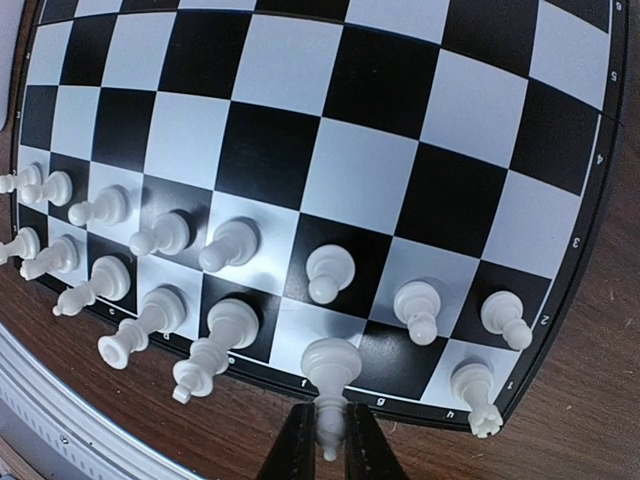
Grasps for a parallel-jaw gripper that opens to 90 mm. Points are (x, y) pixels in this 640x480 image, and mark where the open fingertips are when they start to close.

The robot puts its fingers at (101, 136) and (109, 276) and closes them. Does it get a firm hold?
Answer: No

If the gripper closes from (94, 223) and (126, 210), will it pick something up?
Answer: Yes

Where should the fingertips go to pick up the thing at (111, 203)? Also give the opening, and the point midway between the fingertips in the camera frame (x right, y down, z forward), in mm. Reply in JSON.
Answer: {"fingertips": [[102, 172], [114, 243]], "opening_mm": 29, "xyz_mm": [-86, -11, 115]}

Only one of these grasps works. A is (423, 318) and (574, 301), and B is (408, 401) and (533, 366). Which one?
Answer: B

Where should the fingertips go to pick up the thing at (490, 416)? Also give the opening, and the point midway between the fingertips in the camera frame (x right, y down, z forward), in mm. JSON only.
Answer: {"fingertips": [[462, 420], [486, 351]], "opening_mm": 35, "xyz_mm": [57, 58, 112]}

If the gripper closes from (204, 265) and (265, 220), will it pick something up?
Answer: Yes

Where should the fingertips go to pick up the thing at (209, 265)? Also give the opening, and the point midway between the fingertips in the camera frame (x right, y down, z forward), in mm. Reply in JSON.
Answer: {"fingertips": [[190, 221], [279, 268]], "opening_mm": 35, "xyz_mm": [-31, 2, 111]}

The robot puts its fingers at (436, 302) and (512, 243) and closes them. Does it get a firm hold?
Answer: No

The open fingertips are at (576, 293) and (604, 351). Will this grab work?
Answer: No

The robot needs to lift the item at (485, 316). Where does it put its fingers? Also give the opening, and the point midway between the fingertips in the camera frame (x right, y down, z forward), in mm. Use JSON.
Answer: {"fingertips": [[467, 340], [538, 284]], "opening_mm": 32, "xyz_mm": [62, 26, 104]}

